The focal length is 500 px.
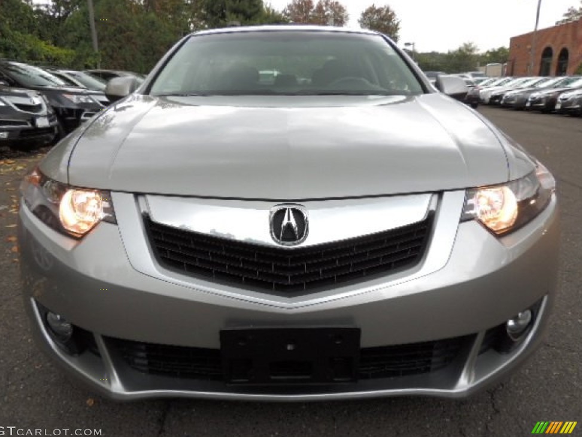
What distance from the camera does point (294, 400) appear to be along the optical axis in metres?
1.46

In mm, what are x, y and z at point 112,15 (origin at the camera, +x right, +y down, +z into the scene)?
(-8625, -9795, 24244)

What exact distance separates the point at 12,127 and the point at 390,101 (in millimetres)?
6142

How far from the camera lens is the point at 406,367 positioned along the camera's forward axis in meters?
1.54

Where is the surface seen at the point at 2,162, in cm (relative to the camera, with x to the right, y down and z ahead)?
(-403, -78, 699)

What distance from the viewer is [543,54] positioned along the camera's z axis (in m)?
47.2

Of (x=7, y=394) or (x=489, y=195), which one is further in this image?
(x=7, y=394)

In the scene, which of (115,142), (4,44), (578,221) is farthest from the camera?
(4,44)

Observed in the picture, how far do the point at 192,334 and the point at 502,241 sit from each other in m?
0.96

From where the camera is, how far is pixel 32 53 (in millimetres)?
19943

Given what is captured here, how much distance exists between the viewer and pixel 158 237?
57.4 inches

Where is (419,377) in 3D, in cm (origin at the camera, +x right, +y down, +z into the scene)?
(39, 48, 154)

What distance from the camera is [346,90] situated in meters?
2.53

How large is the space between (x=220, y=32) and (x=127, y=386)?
2312 millimetres

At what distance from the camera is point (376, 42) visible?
3053mm

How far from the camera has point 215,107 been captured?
84.0 inches

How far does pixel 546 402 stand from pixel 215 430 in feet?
3.97

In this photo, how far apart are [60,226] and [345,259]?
885 millimetres

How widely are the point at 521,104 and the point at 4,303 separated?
19677mm

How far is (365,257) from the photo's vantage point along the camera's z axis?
1.44 m

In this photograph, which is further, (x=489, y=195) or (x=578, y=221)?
(x=578, y=221)

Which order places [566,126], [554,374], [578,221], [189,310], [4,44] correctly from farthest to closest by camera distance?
[4,44] > [566,126] > [578,221] > [554,374] > [189,310]

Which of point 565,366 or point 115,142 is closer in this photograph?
point 115,142
